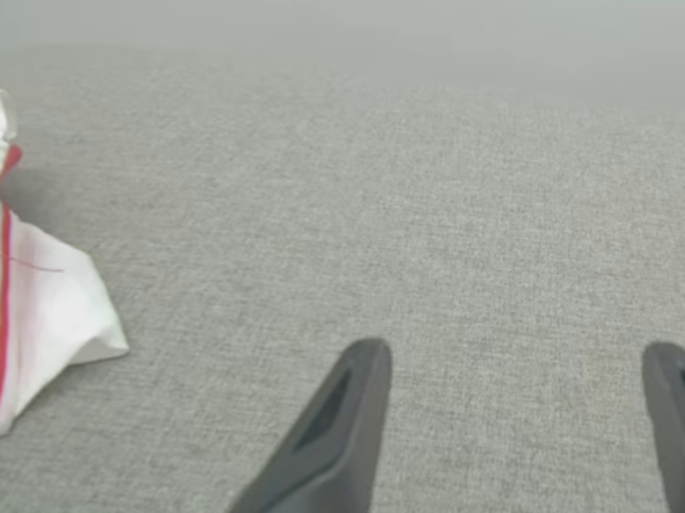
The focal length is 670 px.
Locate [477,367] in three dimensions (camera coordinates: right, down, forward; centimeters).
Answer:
(4.0, 3.4, 19.8)

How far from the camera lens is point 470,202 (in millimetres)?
276

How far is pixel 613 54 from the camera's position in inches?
25.57

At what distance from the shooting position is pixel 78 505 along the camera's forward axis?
0.178 metres

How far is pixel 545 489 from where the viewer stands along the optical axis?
16.3 cm

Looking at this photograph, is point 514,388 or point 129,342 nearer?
point 514,388

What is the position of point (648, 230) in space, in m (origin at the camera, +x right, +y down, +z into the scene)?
(0.122, -0.012, 0.254)

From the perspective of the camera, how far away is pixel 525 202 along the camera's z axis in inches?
10.81

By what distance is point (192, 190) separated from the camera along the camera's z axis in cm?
29.4

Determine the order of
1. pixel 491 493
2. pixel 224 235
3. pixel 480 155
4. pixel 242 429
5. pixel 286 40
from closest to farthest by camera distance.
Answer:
pixel 491 493 → pixel 242 429 → pixel 224 235 → pixel 480 155 → pixel 286 40

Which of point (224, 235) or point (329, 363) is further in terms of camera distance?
point (224, 235)

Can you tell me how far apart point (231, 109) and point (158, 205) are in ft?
0.322

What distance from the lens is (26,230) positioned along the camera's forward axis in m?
0.240

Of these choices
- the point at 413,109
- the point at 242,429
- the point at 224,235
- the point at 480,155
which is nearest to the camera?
the point at 242,429

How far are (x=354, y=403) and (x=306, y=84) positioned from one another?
324mm

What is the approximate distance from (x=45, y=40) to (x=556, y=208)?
28.00 inches

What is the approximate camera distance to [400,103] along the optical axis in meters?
0.368

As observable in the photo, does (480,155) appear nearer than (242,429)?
No

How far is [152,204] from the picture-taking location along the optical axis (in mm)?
286

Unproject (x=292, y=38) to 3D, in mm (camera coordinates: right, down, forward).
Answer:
(-46, -222, 744)

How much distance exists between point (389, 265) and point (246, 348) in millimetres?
58

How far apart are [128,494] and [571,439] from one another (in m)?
0.113

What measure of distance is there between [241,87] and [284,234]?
158 millimetres
